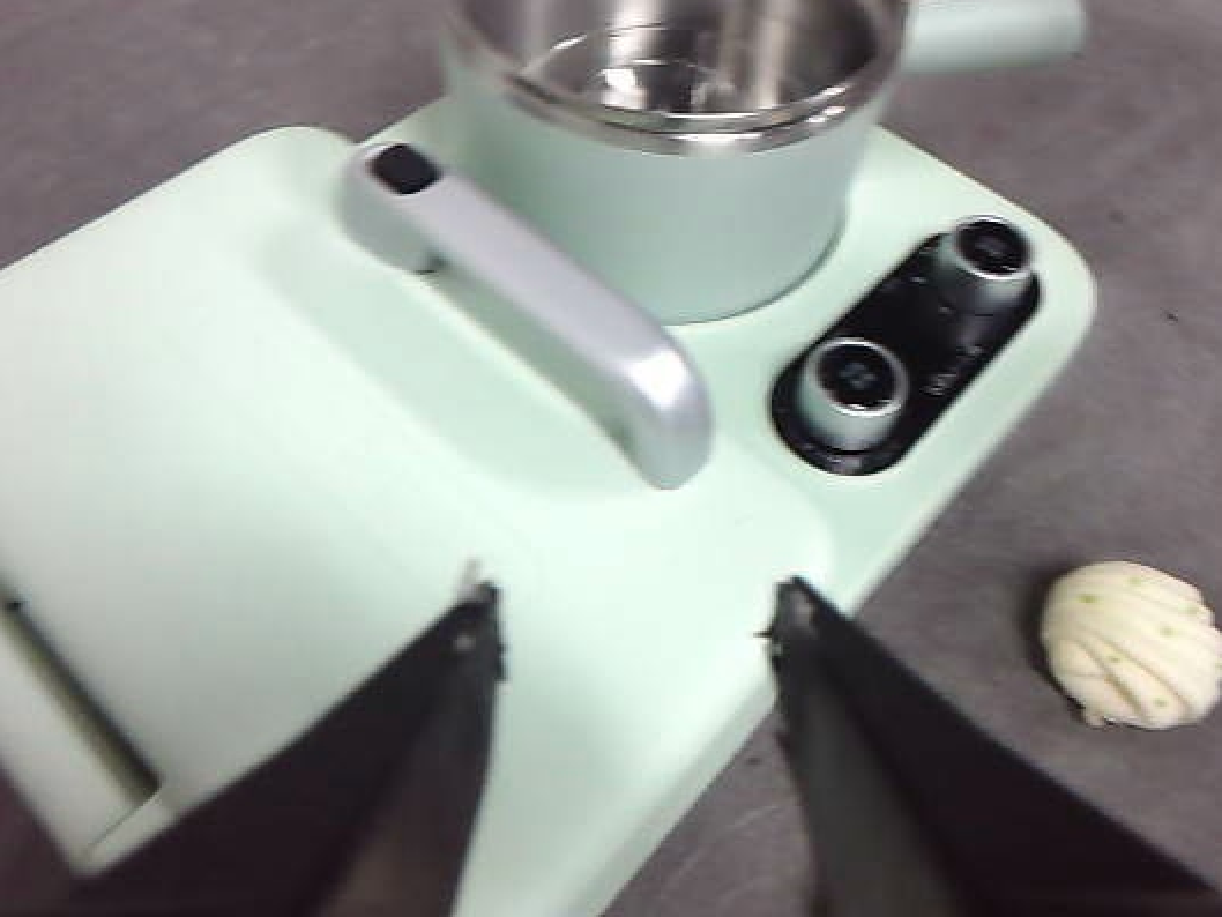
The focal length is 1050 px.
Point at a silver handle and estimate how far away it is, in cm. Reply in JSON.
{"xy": [416, 213], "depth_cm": 29.9}
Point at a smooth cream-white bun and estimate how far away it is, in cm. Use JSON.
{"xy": [1135, 645], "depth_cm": 33.6}
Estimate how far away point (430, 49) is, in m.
0.546
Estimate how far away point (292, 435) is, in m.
0.294
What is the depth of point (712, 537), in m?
0.284
